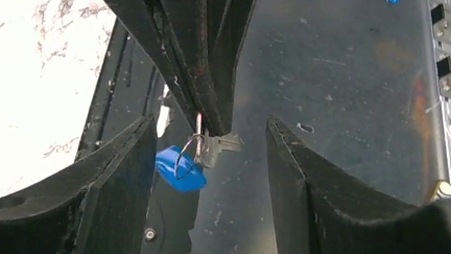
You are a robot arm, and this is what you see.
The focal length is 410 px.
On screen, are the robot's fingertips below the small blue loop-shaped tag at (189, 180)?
no

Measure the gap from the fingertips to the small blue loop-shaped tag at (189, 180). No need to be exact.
31 millimetres

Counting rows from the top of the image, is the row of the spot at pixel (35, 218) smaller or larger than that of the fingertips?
larger

